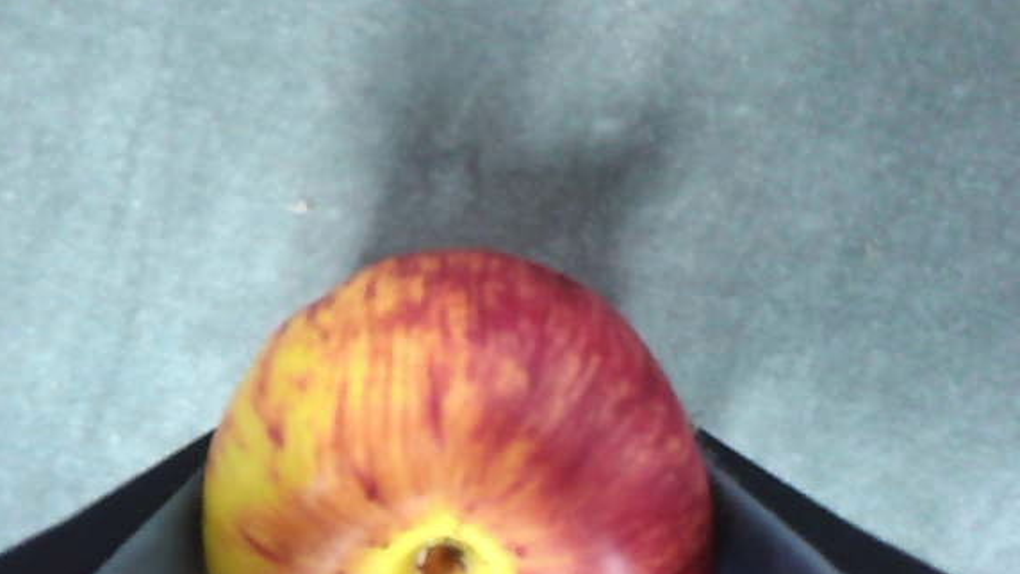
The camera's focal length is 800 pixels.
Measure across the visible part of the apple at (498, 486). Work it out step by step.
Physical span ≈ 6.4 cm
Edge pixels: (205, 486), (708, 486)
Apparent span = 708 − 205 = 503 px
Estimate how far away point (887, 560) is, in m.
0.09
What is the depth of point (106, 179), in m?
0.16
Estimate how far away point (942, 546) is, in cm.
15.3
